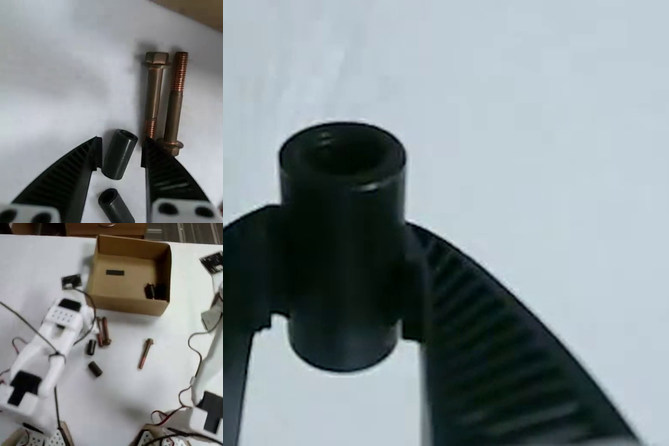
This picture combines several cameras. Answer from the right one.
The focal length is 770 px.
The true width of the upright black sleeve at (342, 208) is 2cm.
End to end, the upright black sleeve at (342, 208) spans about 4cm.
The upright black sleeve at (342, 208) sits 11cm from the camera.
